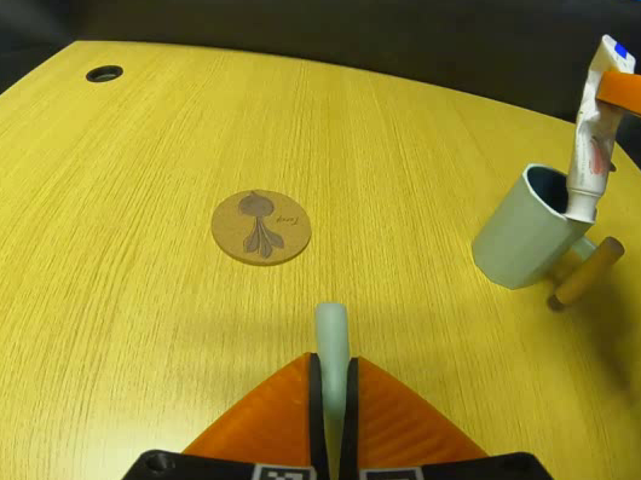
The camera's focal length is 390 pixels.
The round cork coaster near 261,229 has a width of 3.1 inches.
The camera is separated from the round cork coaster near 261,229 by 11.8 inches.
